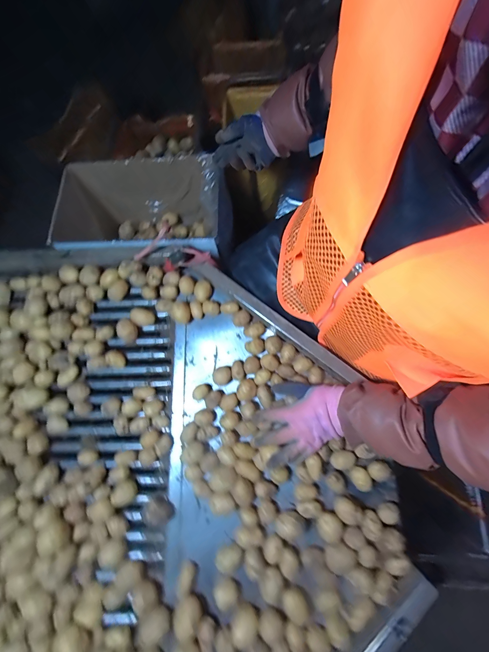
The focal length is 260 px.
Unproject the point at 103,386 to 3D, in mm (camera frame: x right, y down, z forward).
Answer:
(-304, 130, 551)

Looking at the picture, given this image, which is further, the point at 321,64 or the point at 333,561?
the point at 333,561

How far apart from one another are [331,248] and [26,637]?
0.75 metres

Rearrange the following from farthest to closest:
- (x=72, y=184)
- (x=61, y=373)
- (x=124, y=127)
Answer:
1. (x=124, y=127)
2. (x=72, y=184)
3. (x=61, y=373)

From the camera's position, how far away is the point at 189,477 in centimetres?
47.3

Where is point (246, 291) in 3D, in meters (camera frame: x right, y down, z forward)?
(0.004, -0.070, 0.527)

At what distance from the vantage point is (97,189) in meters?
0.68

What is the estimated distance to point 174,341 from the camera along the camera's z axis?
561mm

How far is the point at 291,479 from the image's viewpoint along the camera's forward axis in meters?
0.49

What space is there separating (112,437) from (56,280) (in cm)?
36.9

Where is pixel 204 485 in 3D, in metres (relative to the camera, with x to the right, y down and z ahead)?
(-0.075, 0.296, 0.474)

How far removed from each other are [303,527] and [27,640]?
483 millimetres

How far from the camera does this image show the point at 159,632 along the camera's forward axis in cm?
41.8

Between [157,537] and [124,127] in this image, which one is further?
[124,127]

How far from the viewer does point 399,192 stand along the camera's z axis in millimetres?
169

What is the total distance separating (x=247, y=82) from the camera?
850 millimetres

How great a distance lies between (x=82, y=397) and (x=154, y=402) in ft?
0.49

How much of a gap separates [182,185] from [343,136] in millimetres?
644

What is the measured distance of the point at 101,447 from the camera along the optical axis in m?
0.51

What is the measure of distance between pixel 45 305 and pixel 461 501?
0.96m

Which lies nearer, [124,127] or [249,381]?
[249,381]

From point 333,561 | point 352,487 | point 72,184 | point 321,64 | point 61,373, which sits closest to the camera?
point 321,64

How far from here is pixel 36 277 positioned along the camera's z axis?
23.13 inches
